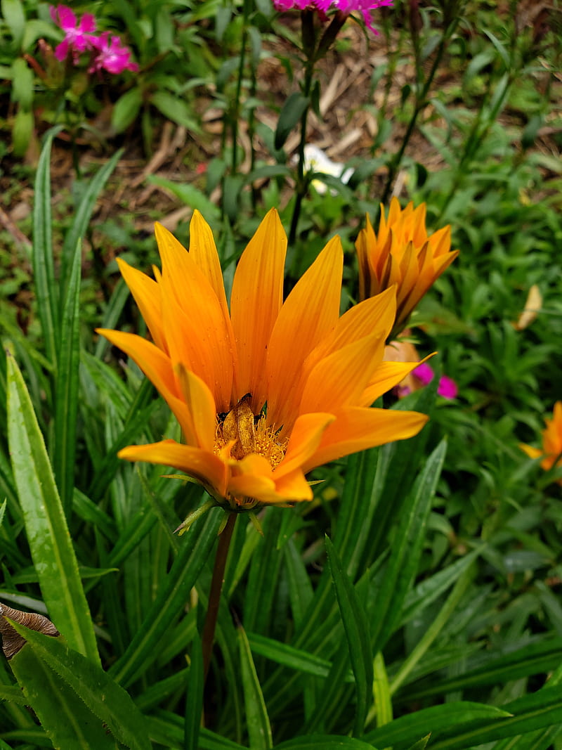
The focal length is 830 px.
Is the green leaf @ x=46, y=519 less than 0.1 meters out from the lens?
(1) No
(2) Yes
1
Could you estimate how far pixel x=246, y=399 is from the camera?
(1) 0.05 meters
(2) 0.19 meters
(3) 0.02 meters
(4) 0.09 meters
2
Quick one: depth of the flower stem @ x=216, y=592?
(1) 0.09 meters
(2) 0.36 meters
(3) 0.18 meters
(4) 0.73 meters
3
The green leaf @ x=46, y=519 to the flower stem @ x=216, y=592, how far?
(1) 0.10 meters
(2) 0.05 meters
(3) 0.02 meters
2
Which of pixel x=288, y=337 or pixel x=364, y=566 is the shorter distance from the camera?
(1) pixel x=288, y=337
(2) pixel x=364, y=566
1
